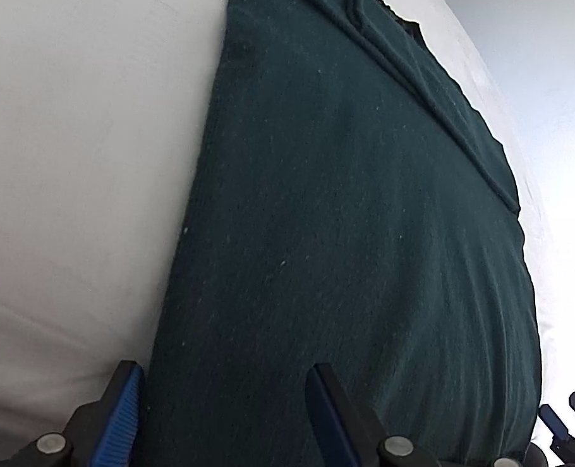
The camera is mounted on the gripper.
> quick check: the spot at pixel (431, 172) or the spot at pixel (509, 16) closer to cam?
The spot at pixel (431, 172).
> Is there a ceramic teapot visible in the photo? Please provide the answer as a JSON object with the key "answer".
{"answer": "no"}
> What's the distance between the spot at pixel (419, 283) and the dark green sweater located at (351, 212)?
61 mm.
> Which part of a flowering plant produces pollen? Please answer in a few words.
The anther of the stamen
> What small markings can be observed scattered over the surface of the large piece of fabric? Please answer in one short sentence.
The fabric is scattered with small pale specks.
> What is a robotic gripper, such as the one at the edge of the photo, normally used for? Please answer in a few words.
Grasping and moving objects
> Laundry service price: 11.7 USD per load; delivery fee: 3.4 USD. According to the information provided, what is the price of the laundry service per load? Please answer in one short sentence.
The laundry service costs 11.7 USD per load.
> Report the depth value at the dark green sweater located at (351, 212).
185 mm.
